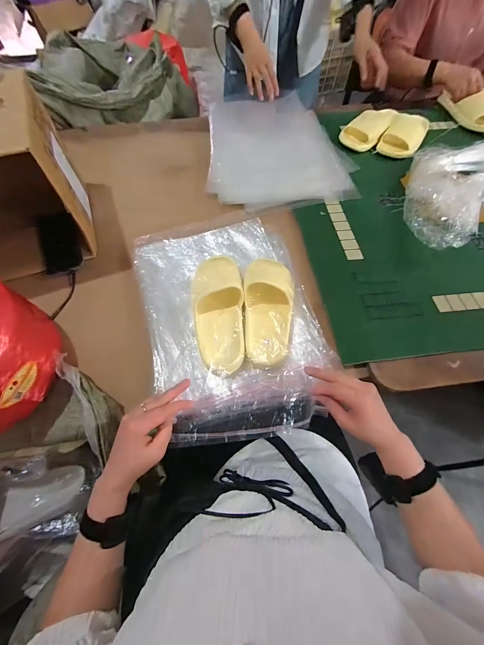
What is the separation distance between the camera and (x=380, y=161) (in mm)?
782

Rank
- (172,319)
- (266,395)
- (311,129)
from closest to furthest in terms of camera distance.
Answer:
(266,395) < (172,319) < (311,129)

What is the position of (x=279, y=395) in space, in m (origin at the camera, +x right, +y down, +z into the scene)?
(0.066, 0.127, 0.453)

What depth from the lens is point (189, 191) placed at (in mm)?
717

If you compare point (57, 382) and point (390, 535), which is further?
point (390, 535)

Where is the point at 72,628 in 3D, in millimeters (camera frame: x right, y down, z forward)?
(-188, 340, 287)

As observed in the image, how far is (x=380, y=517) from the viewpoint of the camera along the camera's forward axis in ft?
2.041

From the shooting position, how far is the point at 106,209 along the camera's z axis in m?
0.686

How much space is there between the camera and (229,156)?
2.512ft

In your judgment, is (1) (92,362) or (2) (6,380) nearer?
(2) (6,380)

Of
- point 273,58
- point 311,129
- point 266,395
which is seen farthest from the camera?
point 273,58

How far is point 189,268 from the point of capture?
0.581m

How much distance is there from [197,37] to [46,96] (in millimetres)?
1837

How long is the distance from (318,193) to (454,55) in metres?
0.917

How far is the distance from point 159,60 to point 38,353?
47.06 inches

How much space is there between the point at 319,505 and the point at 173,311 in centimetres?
43.3

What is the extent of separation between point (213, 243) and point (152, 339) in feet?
0.886

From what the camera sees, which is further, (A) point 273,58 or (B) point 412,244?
(A) point 273,58

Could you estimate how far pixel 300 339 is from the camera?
1.664 ft

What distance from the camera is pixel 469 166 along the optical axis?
74.3cm

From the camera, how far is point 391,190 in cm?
73.3

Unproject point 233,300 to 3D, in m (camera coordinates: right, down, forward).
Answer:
(-0.016, -0.041, 0.495)

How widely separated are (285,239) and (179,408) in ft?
1.464
